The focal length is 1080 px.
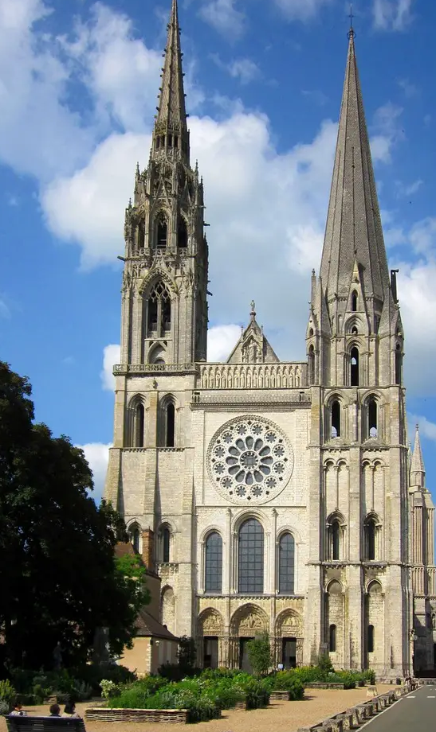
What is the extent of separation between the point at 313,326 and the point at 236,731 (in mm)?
45614

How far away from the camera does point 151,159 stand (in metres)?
75.1

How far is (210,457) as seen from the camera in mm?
66022

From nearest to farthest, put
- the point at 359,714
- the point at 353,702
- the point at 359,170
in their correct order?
the point at 359,714 → the point at 353,702 → the point at 359,170

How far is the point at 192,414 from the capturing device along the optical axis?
6661 centimetres

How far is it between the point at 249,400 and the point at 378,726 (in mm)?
40242

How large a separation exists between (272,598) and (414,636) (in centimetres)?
2053

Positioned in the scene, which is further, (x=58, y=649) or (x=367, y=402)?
(x=367, y=402)

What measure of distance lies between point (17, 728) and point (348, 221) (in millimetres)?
56461

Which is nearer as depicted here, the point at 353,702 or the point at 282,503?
the point at 353,702

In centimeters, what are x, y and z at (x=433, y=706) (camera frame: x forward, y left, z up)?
(3730, -744, -1178)

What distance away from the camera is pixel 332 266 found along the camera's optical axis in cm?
7122

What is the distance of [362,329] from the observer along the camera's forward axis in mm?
68121

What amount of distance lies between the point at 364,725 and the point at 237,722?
10.7 ft

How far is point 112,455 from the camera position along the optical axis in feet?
217

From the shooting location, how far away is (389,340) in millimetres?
67237

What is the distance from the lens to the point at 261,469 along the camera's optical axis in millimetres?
65759

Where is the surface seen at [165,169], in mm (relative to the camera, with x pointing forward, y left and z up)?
(74366, 3609, 13479)

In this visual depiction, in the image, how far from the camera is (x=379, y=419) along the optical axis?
66.0 m

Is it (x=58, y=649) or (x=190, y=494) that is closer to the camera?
(x=58, y=649)

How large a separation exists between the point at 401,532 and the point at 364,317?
553 inches

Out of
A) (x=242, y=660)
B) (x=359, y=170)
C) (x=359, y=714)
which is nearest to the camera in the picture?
(x=359, y=714)

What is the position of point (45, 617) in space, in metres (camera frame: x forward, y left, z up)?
(36.42, 5.83, -8.47)
